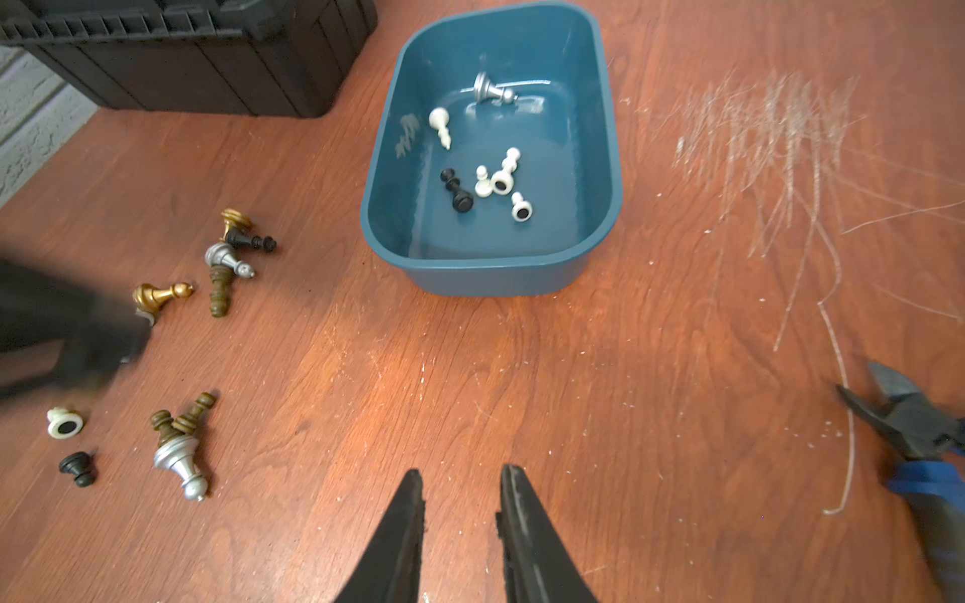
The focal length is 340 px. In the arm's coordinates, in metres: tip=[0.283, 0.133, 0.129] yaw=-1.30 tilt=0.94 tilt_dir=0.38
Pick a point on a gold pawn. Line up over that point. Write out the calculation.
Gold pawn: pixel (186, 423)
Spot straight below the gripper: (502, 485)
Offset right in the image ≈ -0.226 m
Offset up in the image ≈ 0.035 m
Image right, in the arm's axes = (cos(yaw), sin(yaw)) = (cos(-1.30), sin(-1.30)) = (0.267, -0.964)
Image up, in the arm's axes = (-sin(yaw), cos(yaw)) = (0.964, 0.267)
Move = offset right · image right + offset up · image up = -0.226 · (0.267, -0.964) + 0.035 · (0.964, 0.267) = (-0.027, 0.227) m
Target = tip + move = (0.283, 0.133) + (-0.027, 0.227) = (0.256, 0.360) m
Length of the move = √((-0.027)² + 0.227²) = 0.229 m
Lined up already (within 0.02 m)? 0.229 ≥ 0.02, so no
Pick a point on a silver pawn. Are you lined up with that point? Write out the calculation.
Silver pawn: pixel (219, 256)
Spot straight below the gripper: (502, 485)
Offset right in the image ≈ -0.241 m
Offset up in the image ≈ 0.164 m
Image right, in the arm's axes = (cos(yaw), sin(yaw)) = (cos(-1.30), sin(-1.30)) = (0.267, -0.964)
Image up, in the arm's axes = (-sin(yaw), cos(yaw)) = (0.964, 0.267)
Move = offset right · image right + offset up · image up = -0.241 · (0.267, -0.964) + 0.164 · (0.964, 0.267) = (0.094, 0.276) m
Target = tip + move = (0.283, 0.133) + (0.094, 0.276) = (0.377, 0.409) m
Length of the move = √(0.094² + 0.276²) = 0.292 m
Lined up (within 0.02 m)? 0.292 ≥ 0.02, so no
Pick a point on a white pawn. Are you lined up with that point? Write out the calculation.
White pawn: pixel (440, 116)
Spot straight below the gripper: (502, 485)
Offset right in the image ≈ -0.047 m
Offset up in the image ≈ 0.294 m
Image right, in the arm's axes = (cos(yaw), sin(yaw)) = (cos(-1.30), sin(-1.30)) = (0.267, -0.964)
Image up, in the arm's axes = (-sin(yaw), cos(yaw)) = (0.964, 0.267)
Move = offset right · image right + offset up · image up = -0.047 · (0.267, -0.964) + 0.294 · (0.964, 0.267) = (0.271, 0.124) m
Target = tip + move = (0.283, 0.133) + (0.271, 0.124) = (0.554, 0.257) m
Length of the move = √(0.271² + 0.124²) = 0.298 m
Lined up (within 0.02 m)? 0.298 ≥ 0.02, so no
